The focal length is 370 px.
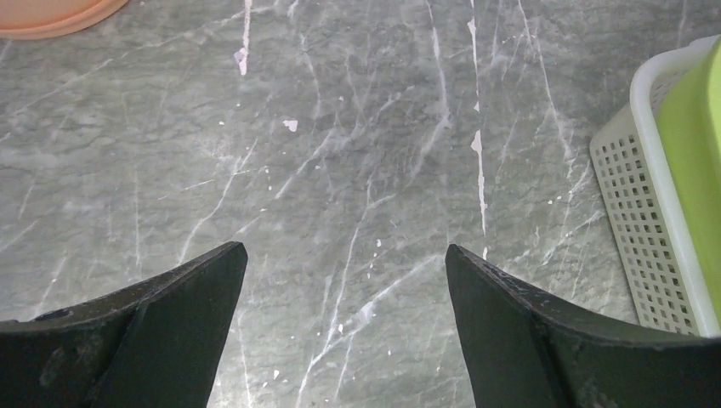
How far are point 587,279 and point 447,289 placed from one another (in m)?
0.14

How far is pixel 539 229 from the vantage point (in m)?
0.35

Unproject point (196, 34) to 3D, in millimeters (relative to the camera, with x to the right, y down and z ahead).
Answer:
(-152, -161, 341)

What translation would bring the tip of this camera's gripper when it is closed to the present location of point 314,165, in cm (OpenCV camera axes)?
(-3.6, -5.5, 18.9)

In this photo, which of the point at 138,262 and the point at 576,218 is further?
the point at 576,218

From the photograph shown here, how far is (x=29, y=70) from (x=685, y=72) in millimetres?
535

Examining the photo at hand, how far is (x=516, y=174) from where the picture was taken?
35.6 centimetres

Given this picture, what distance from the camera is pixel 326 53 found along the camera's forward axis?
0.35 metres

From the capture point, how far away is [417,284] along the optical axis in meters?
0.34

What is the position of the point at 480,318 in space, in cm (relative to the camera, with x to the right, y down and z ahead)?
(3.6, 3.3, 10.7)

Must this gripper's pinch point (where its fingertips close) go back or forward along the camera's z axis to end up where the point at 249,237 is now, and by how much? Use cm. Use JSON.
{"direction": "forward", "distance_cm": 17.8}

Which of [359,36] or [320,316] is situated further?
[359,36]

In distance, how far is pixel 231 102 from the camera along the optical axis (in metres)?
0.34

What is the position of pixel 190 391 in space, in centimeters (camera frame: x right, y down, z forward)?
(-4.8, 5.2, 10.3)

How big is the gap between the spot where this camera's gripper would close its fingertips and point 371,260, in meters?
0.19

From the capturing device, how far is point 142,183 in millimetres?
323

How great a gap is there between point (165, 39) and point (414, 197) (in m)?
0.28

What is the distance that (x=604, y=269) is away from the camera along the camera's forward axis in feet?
1.16

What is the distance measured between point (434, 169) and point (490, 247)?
0.298 feet

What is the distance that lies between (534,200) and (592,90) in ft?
0.44

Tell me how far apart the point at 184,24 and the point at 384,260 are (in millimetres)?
289

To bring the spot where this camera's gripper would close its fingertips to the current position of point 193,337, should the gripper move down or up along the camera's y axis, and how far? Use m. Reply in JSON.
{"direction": "down", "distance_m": 0.020}

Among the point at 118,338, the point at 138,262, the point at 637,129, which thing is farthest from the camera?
the point at 138,262

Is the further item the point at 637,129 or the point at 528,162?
the point at 528,162

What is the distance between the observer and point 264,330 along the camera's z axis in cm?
32.0

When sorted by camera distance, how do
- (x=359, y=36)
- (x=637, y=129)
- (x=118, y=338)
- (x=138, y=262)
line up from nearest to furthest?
(x=118, y=338) < (x=637, y=129) < (x=138, y=262) < (x=359, y=36)

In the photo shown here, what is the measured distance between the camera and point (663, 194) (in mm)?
254
